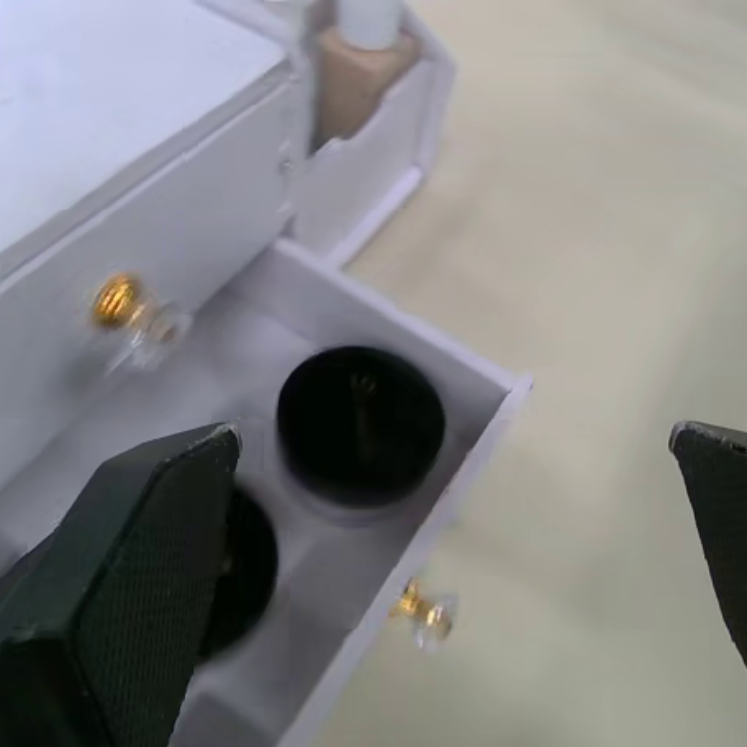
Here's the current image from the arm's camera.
> Need depth of the round black compact at (331, 438) from the camera.
around 19.4 centimetres
> open gripper how much for the round black compact at (331, 438)?
around 5.1 centimetres
